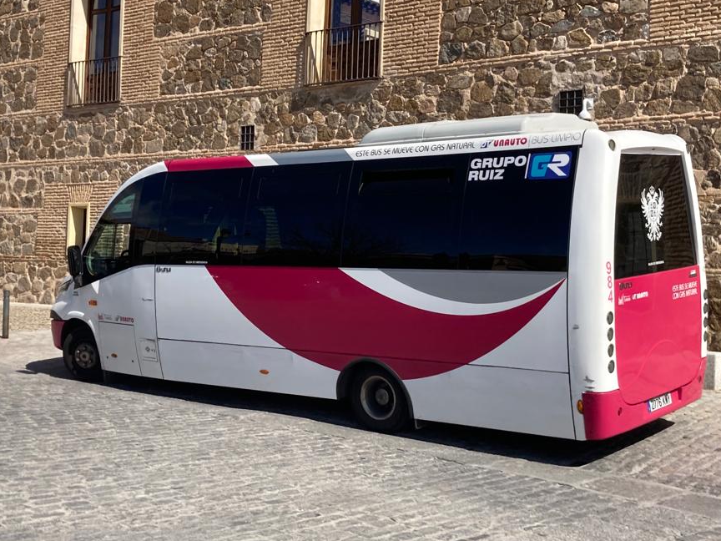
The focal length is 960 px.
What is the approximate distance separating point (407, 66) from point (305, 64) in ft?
7.29

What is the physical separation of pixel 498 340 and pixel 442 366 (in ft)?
1.96

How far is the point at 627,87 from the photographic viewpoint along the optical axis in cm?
1339

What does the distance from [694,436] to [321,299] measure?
11.6 ft

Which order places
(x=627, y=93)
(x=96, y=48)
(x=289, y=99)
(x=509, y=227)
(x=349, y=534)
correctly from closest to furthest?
(x=349, y=534) < (x=509, y=227) < (x=627, y=93) < (x=289, y=99) < (x=96, y=48)

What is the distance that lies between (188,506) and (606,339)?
3.26 m

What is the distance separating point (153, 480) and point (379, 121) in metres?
10.4

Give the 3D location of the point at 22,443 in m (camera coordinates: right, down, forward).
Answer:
(-2.66, 1.36, 7.56)

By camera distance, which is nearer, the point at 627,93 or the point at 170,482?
the point at 170,482

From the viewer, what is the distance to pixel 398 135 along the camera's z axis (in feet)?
29.1

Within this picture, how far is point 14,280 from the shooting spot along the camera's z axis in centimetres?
2176

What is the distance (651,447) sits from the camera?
8096 mm

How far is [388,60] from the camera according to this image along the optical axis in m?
15.8

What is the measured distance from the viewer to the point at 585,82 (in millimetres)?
13792

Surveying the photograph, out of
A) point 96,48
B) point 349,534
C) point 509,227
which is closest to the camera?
point 349,534

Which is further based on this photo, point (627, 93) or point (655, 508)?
point (627, 93)

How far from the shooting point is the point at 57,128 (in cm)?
2113

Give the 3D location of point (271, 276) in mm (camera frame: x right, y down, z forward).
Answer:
(-853, 60, 9209)

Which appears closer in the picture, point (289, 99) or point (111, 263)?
point (111, 263)

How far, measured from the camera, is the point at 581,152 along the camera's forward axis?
736cm

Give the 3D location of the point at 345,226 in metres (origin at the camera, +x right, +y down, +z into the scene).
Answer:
(-0.14, -0.40, 8.75)

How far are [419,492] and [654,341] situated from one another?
8.28 ft

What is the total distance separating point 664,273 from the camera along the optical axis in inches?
312
